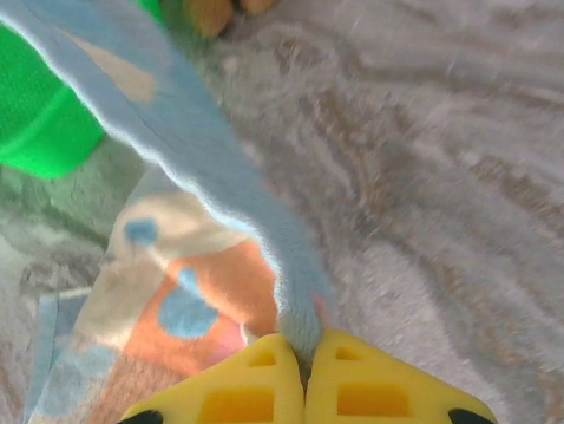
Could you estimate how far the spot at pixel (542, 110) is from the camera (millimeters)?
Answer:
380 mm
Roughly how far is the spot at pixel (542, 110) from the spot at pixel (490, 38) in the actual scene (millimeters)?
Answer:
91 mm
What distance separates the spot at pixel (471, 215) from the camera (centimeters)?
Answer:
36 cm
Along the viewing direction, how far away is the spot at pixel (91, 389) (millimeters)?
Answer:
342 mm
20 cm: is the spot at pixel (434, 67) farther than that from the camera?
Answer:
yes
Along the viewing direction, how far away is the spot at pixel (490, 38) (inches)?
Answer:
17 in
